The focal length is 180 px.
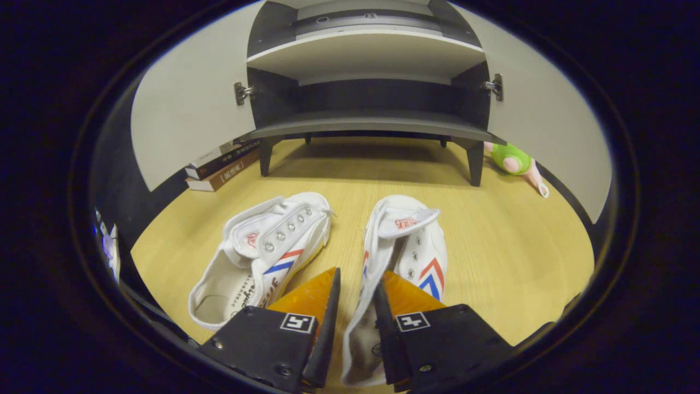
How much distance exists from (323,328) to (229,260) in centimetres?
12.3

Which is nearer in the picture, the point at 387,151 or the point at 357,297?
the point at 357,297

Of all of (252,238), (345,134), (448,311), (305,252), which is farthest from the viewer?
(345,134)

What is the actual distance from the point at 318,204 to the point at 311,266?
0.086m

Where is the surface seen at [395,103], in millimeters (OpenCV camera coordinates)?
(128, -318, 414)

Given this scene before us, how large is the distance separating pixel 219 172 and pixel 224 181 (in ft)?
0.106

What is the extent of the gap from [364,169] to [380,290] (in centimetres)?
29.7

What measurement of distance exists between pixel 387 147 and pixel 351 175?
20.2 cm

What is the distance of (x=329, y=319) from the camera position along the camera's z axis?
7.3 cm

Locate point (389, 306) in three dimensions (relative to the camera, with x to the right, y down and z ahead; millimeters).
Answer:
(23, 71, 85)

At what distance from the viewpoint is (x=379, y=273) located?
123mm

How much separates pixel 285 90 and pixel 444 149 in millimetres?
510

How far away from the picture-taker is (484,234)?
0.193 meters

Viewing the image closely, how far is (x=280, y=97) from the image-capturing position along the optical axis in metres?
0.351

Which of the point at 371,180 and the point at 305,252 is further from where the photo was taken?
the point at 371,180

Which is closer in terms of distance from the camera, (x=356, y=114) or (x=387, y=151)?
(x=356, y=114)

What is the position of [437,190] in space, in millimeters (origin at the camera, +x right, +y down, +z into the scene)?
(158, -23, 289)

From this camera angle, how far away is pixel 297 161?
1.422 feet

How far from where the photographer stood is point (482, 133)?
199 millimetres

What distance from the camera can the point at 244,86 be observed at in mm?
221

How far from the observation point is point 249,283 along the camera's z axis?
0.147m

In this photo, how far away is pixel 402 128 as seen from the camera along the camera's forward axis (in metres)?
0.228

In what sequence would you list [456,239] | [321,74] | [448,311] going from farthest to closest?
1. [321,74]
2. [456,239]
3. [448,311]
